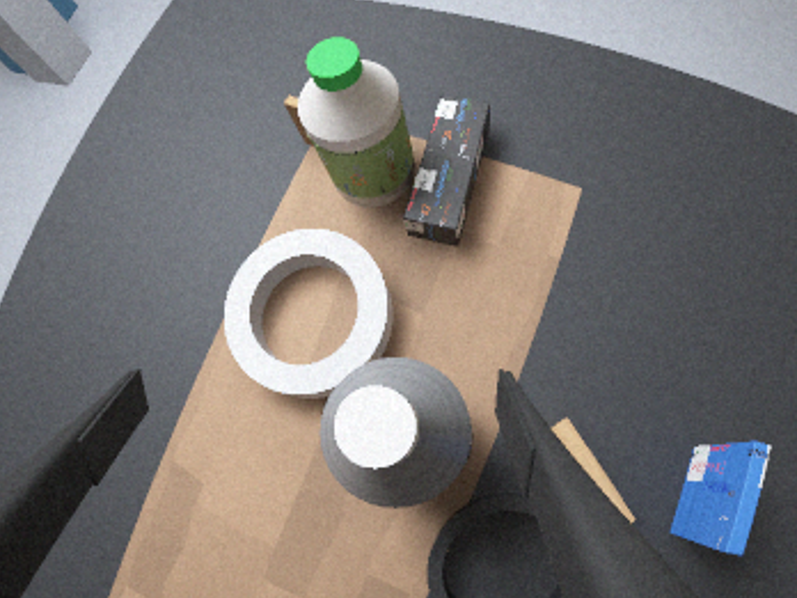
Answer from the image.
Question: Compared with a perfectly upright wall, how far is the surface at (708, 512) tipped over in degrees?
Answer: approximately 0°

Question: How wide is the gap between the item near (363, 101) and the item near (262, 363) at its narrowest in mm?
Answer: approximately 32mm

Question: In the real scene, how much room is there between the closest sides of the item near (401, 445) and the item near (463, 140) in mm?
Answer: approximately 99mm

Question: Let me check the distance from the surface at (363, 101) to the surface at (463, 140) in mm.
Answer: approximately 95mm

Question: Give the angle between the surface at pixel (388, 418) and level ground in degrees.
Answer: approximately 0°

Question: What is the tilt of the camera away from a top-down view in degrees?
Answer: approximately 18°

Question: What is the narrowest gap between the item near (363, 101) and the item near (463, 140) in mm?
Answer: approximately 9mm

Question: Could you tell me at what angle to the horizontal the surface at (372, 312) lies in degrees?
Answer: approximately 1°

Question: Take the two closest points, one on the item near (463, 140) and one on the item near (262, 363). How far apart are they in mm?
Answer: approximately 32mm

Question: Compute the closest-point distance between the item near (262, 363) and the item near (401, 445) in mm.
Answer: approximately 21mm

